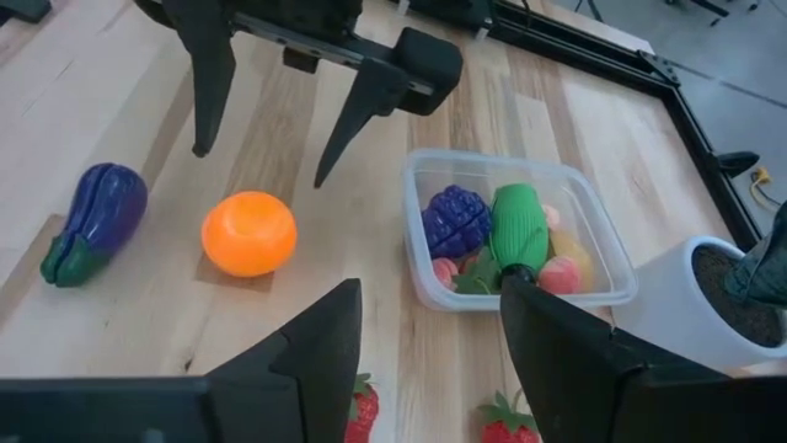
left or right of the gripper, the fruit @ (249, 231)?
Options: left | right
left
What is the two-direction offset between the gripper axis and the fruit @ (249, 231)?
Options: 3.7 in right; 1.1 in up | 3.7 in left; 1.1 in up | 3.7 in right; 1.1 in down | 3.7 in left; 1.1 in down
3.7 in left; 1.1 in down
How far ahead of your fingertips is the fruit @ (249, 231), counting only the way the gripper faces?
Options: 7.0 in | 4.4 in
4.4 in
